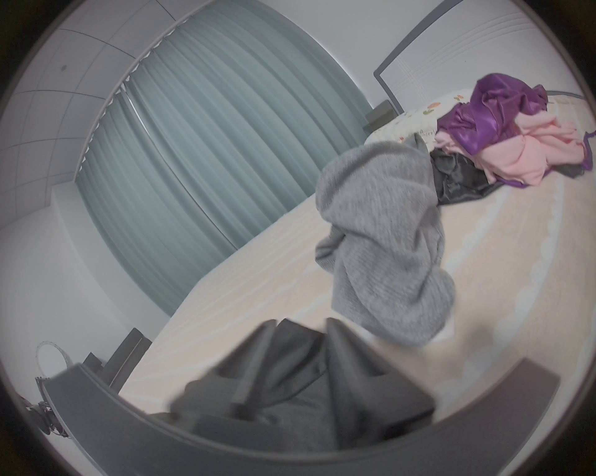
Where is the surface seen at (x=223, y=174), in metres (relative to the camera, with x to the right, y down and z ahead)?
(-0.611, -0.531, 1.204)

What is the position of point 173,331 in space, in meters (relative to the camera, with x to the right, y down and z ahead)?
(-0.506, 0.380, 0.493)

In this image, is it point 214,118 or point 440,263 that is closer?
point 440,263

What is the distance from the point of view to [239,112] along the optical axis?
1.037 m

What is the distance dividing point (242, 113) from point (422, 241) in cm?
146.7

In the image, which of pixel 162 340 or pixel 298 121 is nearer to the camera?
pixel 162 340

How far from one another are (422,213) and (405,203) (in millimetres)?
29

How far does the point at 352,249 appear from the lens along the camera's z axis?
0.406ft

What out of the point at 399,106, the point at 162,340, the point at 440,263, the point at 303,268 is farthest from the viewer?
the point at 399,106

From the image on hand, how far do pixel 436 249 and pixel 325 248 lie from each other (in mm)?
156

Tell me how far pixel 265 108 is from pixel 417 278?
145.4 cm

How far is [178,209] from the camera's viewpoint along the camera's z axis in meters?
1.277

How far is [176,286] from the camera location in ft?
5.165

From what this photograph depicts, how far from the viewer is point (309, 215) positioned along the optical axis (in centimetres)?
57.3

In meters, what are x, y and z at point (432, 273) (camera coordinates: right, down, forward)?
(0.079, 0.021, 0.077)

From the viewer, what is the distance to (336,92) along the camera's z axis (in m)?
1.026

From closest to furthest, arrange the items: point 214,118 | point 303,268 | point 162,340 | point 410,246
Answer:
point 410,246
point 303,268
point 162,340
point 214,118

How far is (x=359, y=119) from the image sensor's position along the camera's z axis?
1128 mm

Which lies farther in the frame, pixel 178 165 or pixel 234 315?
pixel 178 165

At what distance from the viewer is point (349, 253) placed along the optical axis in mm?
125

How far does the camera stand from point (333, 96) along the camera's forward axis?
1.038 metres

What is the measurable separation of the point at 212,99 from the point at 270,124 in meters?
0.571

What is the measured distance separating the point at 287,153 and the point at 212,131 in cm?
66.4
